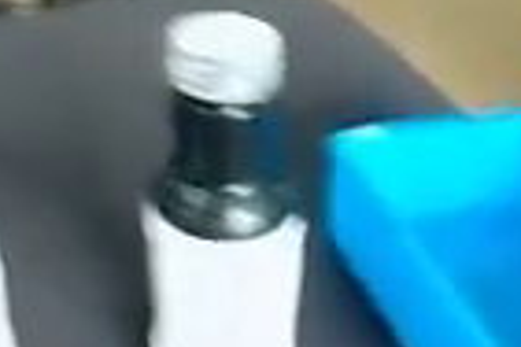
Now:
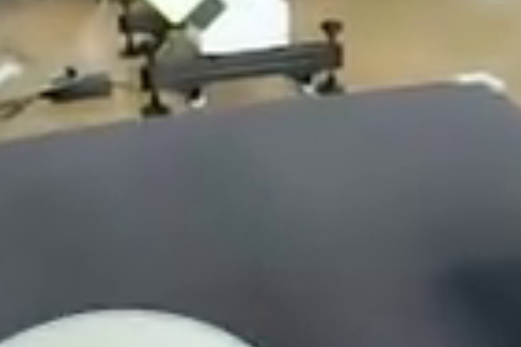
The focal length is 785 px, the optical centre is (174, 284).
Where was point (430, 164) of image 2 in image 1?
hidden
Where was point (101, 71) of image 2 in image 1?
out of view
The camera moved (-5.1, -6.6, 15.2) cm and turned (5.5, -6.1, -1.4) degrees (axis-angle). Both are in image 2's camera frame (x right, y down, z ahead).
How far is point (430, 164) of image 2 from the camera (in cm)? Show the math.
In image 1: hidden, so can't triangulate
Estimated depth ≈ 58.5 cm
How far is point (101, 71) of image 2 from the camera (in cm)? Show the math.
In image 1: out of view, so can't triangulate
Estimated depth ≈ 281.1 cm
